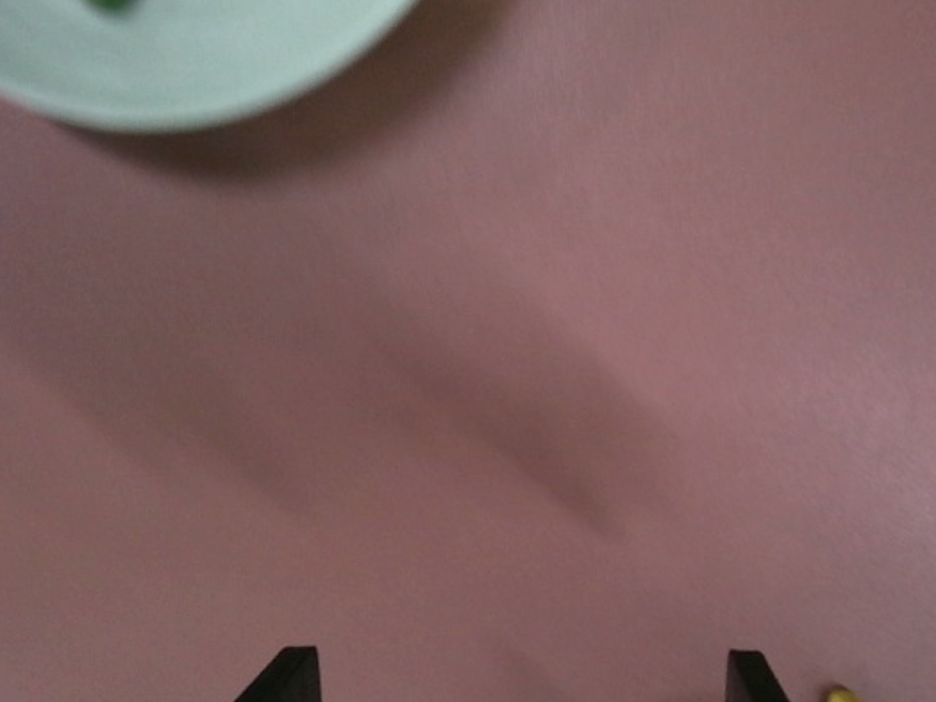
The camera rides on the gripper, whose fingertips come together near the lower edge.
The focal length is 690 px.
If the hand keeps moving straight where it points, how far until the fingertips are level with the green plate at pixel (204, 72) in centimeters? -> ~3.1 cm.
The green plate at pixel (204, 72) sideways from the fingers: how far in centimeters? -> 8.6 cm left.
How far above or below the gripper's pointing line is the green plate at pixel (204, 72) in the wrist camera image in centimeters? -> 15.4 cm up.
